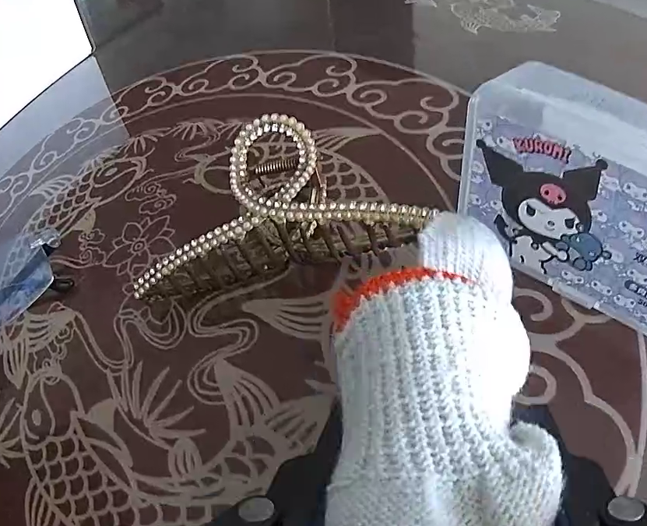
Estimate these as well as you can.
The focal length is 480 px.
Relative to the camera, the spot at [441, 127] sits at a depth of 20.5 cm.
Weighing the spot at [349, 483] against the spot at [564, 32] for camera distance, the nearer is the spot at [349, 483].
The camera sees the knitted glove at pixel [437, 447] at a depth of 7.8 cm.
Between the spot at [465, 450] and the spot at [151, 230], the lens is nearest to the spot at [465, 450].
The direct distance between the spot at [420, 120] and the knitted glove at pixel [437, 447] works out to 16.7 cm.
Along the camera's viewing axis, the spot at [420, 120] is 21.0 cm out.
